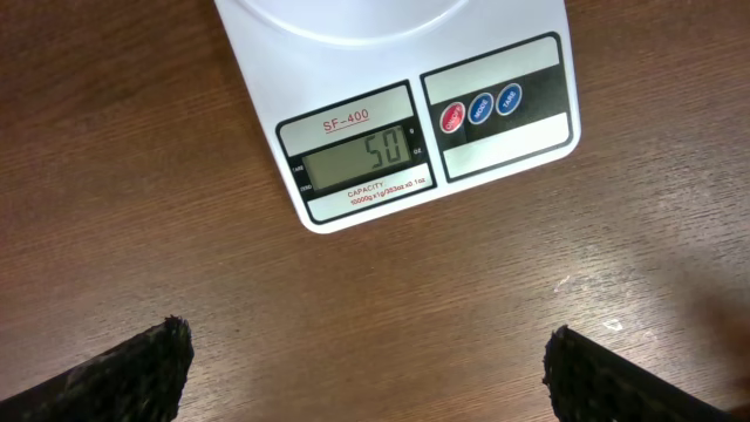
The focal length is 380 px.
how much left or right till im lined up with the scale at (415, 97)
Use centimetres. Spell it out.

Right: two centimetres.

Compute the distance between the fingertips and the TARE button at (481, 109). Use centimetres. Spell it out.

Thirteen centimetres.

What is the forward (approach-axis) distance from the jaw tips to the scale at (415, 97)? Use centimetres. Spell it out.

Twelve centimetres.

